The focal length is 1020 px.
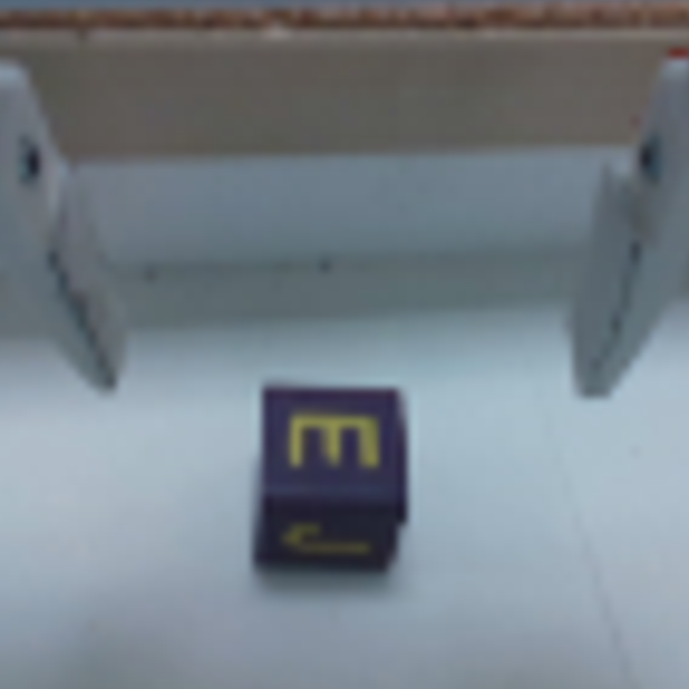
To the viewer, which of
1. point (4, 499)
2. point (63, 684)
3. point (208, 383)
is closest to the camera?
point (63, 684)

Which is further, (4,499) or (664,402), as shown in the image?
(664,402)

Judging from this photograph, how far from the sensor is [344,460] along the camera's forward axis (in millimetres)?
236

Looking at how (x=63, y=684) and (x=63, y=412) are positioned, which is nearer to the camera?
(x=63, y=684)

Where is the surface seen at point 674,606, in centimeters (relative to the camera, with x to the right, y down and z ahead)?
(8.3, 6.6, 25.8)

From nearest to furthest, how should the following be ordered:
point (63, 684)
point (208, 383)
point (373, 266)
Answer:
point (63, 684), point (208, 383), point (373, 266)

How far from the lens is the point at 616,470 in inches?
11.10

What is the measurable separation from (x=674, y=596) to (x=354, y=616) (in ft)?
0.27

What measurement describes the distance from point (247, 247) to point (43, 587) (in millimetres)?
115

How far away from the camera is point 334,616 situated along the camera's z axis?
248 millimetres

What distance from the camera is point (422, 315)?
311mm

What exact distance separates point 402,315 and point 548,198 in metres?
0.06

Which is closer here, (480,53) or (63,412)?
(480,53)

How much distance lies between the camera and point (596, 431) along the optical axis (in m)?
0.29

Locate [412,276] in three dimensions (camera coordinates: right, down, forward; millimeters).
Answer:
(21, -21, 320)

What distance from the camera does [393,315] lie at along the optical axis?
0.31 metres

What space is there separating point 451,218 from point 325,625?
131 mm

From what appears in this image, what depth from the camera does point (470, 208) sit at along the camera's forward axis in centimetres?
31.0

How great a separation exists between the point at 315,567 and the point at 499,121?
121 millimetres

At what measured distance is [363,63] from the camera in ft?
0.77

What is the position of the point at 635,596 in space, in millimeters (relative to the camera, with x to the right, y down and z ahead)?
(74, 64, 258)

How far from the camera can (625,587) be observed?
26.0 centimetres
